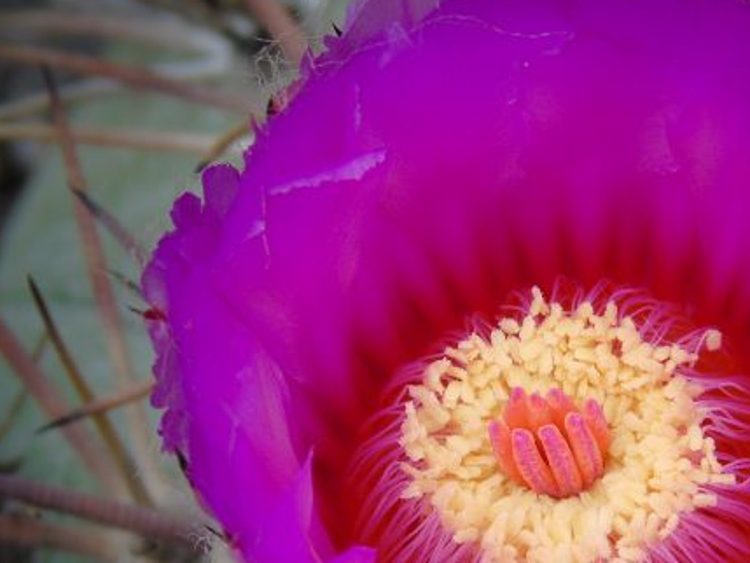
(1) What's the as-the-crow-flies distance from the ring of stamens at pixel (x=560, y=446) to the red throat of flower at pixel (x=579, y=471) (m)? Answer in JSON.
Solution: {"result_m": 0.003}
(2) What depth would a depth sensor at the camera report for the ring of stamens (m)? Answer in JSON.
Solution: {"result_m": 0.143}
